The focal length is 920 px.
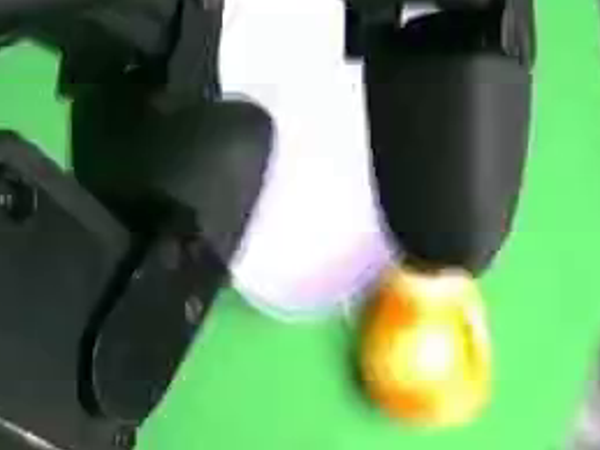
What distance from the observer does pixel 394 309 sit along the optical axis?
46.6 cm

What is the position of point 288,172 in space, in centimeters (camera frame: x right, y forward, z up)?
(-0.4, 40.9, 2.4)

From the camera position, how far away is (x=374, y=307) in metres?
0.47

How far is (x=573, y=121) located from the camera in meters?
0.69

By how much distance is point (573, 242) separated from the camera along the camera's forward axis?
72.3 centimetres

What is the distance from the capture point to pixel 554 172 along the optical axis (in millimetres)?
668

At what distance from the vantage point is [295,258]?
424mm

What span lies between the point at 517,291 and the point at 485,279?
60mm

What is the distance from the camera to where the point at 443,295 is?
1.564 ft

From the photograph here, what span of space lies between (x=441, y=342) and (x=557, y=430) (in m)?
0.34

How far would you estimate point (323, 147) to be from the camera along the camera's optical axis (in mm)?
426

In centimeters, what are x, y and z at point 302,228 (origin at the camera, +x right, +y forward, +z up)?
(0.2, 42.4, -0.1)

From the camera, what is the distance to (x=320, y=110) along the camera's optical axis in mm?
419

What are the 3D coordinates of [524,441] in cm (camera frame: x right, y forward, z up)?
(17.4, 70.3, -16.8)
